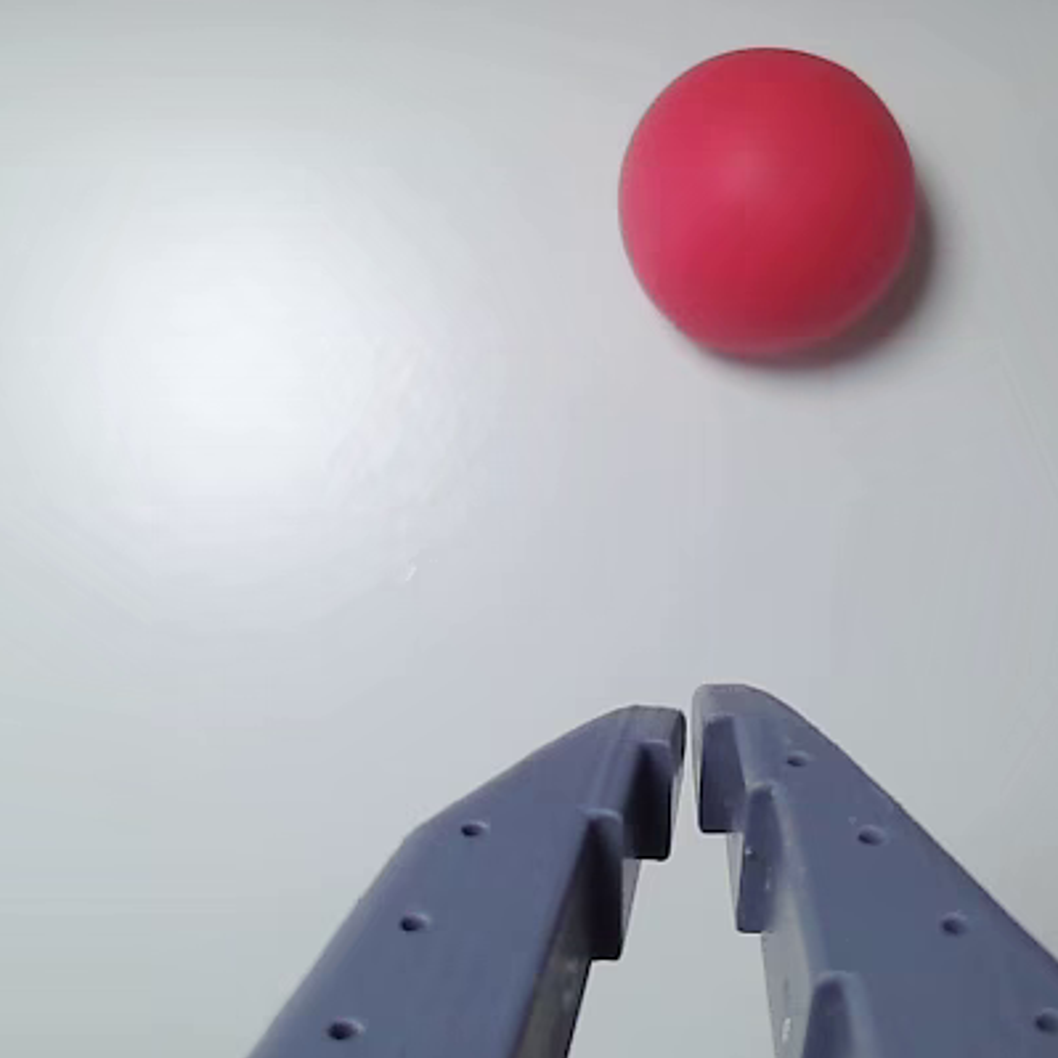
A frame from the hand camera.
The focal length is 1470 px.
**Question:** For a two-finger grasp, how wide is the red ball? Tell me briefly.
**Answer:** Close to 5.7 cm.

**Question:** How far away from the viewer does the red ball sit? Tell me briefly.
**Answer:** The depth is 26.1 cm.

